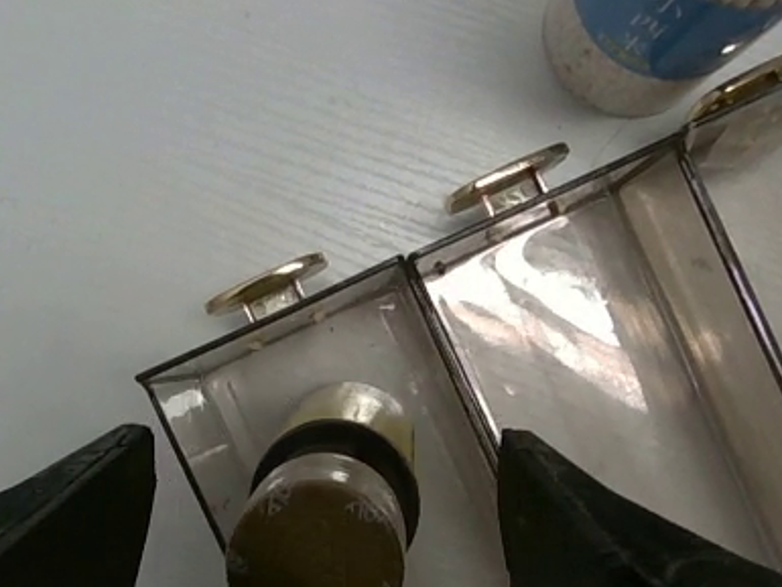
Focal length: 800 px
What's the range from the camera to the shiny round lid at (317, 541)?
a. 0.122m
b. 0.246m
Answer: a
